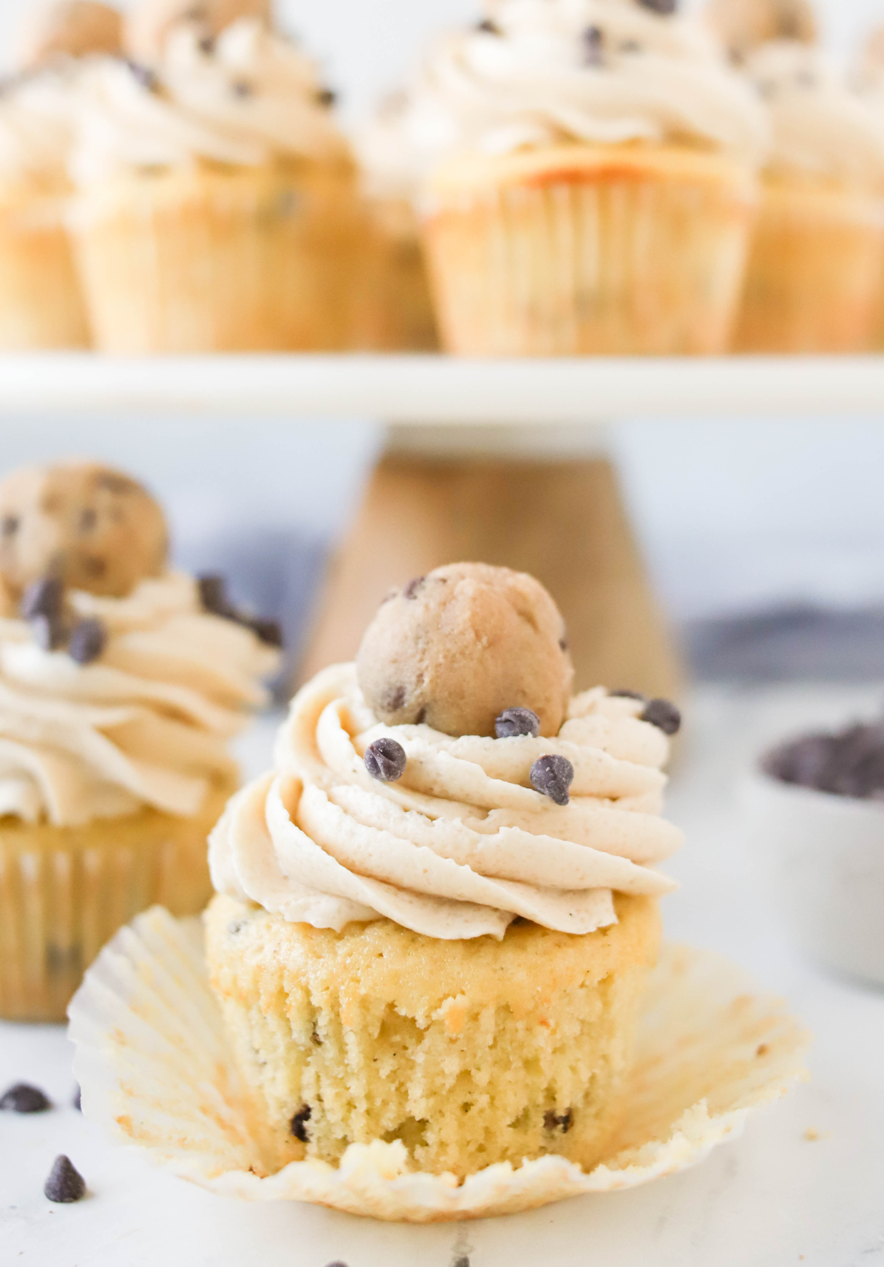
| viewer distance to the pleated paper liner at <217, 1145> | 30.0 centimeters. |
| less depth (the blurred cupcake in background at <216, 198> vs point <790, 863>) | Point <790, 863>. |
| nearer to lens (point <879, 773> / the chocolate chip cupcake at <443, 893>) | The chocolate chip cupcake at <443, 893>. |
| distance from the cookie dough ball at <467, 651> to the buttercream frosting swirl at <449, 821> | 2.7 centimeters. |
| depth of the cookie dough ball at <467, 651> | 30.0 centimeters. |
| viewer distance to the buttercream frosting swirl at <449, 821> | 29.4 centimeters. |
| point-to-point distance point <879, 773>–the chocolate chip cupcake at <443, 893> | 12.8 centimeters. |
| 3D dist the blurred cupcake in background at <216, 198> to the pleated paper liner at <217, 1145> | 22.5 centimeters. |
